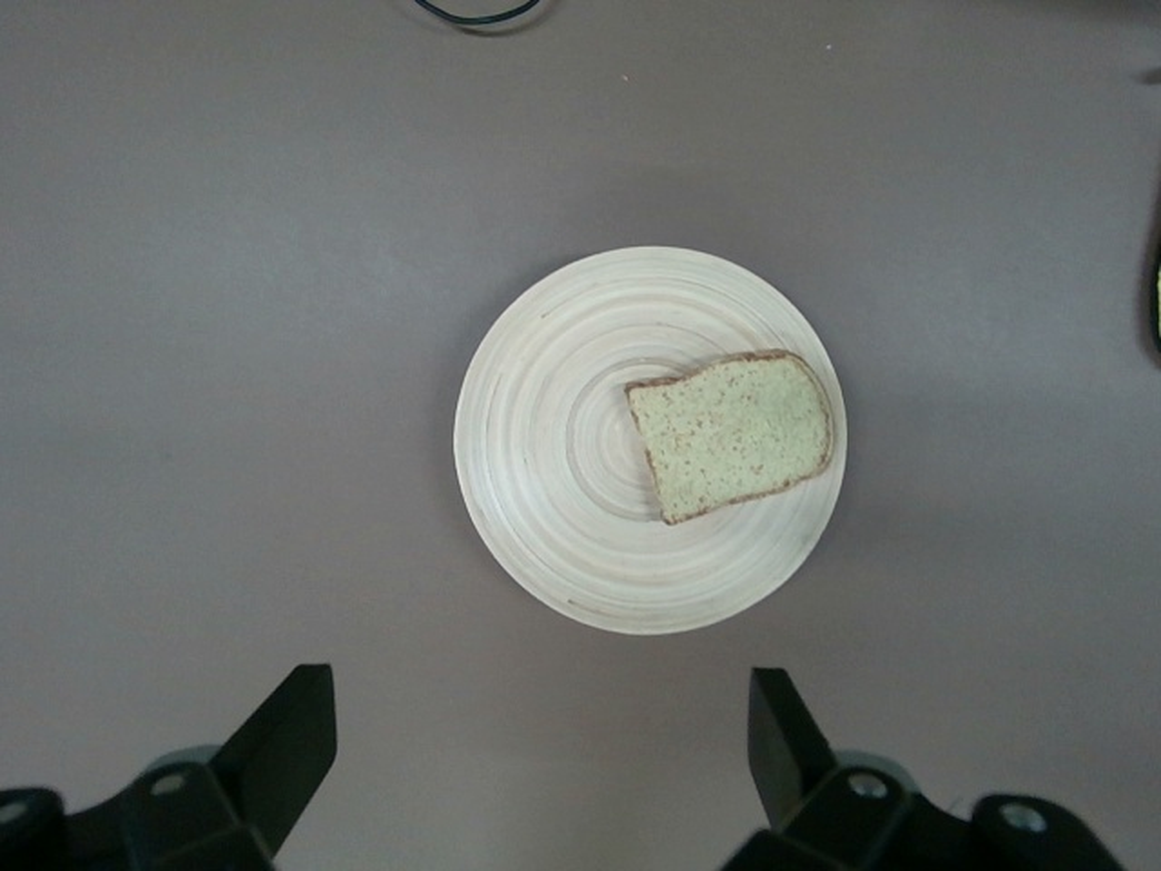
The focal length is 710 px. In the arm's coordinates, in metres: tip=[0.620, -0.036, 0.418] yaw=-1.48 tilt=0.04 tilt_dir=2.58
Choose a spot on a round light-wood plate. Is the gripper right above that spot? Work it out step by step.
Round light-wood plate: at (543, 436)
Spot straight below the gripper: (586, 459)
Error right in the picture ≈ -0.033 m
Error up in the picture ≈ 0.020 m
Picture right, in the arm's axes = (cos(yaw), sin(yaw)) = (cos(-1.48), sin(-1.48)) = (0.091, -0.996)
Picture up, in the arm's axes = (-sin(yaw), cos(yaw)) = (0.996, 0.091)
Move = error right × picture right + error up × picture up = -0.033 × (0.091, -0.996) + 0.020 × (0.996, 0.091) = (0.017, 0.035) m
Target = tip + move = (0.620, -0.036) + (0.017, 0.035) = (0.637, -0.001) m
Distance to move = √(0.017² + 0.035²) = 0.039 m
Lined up (within 0.02 m)? 0.039 ≥ 0.02, so no
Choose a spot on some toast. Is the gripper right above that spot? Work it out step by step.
Toast: at (737, 430)
Spot straight below the gripper: (586, 459)
Error right in the picture ≈ 0.118 m
Error up in the picture ≈ 0.024 m
Picture right, in the arm's axes = (cos(yaw), sin(yaw)) = (cos(-1.48), sin(-1.48)) = (0.091, -0.996)
Picture up, in the arm's axes = (-sin(yaw), cos(yaw)) = (0.996, 0.091)
Move = error right × picture right + error up × picture up = 0.118 × (0.091, -0.996) + 0.024 × (0.996, 0.091) = (0.035, -0.115) m
Target = tip + move = (0.620, -0.036) + (0.035, -0.115) = (0.655, -0.151) m
Distance to move = √(0.035² + (-0.115)²) = 0.120 m
Lined up (within 0.02 m)? 0.120 ≥ 0.02, so no
